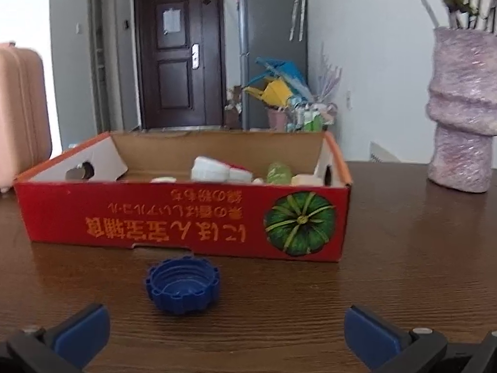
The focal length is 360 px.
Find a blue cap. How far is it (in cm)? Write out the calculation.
Pixel: (177, 282)
Opposite edges: (147, 291), (220, 279)
Size in the image = √((220 - 147)² + (291 - 279)²) = 74 px
Actual size ≈ 5.1 cm
Distance = focal length × actual size / size in the image = 360 × 5.1 / 74 = 24.8 cm
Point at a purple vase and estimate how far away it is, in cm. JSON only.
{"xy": [469, 85], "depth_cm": 38.8}
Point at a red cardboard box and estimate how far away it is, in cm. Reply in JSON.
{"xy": [115, 207], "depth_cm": 31.3}
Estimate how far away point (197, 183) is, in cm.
28.7
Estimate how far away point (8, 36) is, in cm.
220.0
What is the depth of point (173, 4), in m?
4.012
